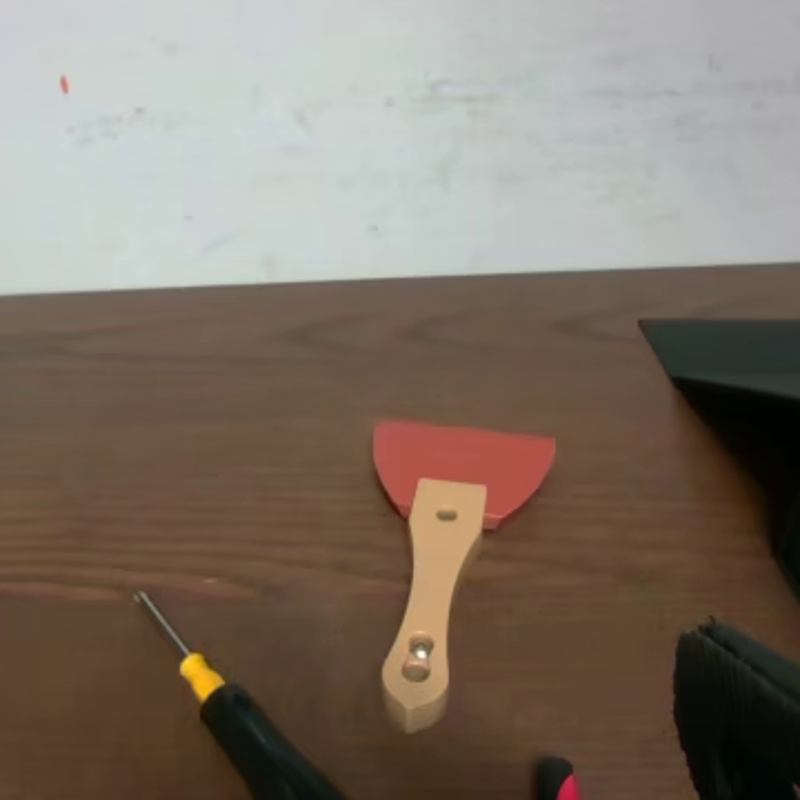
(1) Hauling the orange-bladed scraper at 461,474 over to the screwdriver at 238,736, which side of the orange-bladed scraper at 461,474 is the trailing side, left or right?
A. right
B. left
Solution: A.
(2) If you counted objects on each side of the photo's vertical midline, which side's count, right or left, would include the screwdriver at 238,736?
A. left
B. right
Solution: A.
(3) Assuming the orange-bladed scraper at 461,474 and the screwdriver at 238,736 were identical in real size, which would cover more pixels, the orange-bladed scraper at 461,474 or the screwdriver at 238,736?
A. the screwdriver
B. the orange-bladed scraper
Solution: A.
